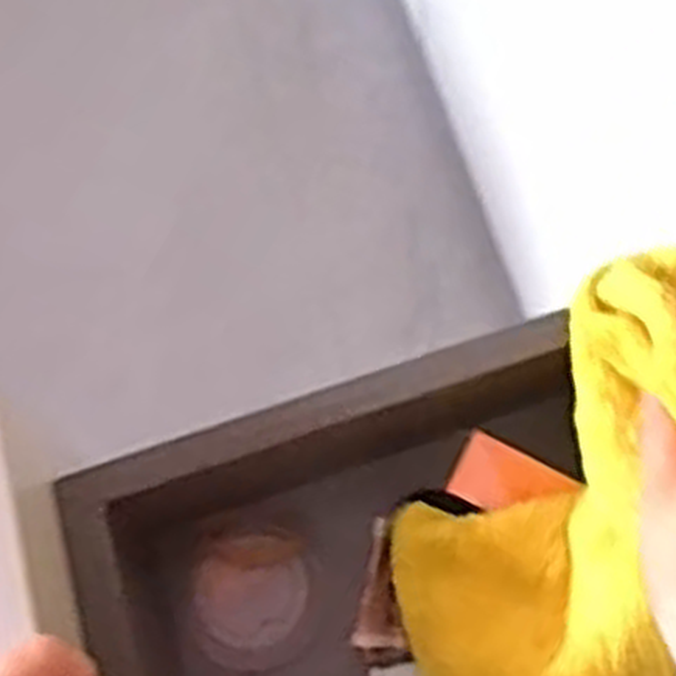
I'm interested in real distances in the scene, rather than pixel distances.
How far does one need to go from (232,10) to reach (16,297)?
39.3 centimetres

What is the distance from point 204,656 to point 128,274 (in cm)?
68.0

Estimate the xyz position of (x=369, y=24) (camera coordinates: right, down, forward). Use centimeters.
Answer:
(3.3, -35.2, 127.8)

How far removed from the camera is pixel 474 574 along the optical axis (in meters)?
0.505

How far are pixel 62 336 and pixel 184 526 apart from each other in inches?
25.25

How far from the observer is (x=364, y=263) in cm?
112.8

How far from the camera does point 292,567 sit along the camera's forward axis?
561 mm

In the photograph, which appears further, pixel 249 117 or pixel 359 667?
pixel 249 117

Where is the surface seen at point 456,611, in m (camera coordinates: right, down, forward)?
(0.051, 0.113, 0.508)

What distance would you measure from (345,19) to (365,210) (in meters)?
0.258

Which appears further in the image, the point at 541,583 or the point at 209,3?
the point at 209,3

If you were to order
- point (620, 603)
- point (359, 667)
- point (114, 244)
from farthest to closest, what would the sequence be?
point (114, 244) > point (359, 667) > point (620, 603)

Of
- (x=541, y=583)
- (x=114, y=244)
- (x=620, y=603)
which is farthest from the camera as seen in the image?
(x=114, y=244)

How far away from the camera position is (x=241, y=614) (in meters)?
0.566

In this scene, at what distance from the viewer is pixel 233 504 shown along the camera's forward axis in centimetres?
59.1

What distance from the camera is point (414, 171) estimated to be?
46.65 inches

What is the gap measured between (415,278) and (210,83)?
0.351m

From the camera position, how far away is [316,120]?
1.236 meters

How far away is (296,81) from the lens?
4.144 feet

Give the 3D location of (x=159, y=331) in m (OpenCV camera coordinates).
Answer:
(-0.169, -0.010, 1.157)

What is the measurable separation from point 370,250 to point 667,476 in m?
0.738

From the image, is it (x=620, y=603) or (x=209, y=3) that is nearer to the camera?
(x=620, y=603)

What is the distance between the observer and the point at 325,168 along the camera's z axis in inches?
47.21
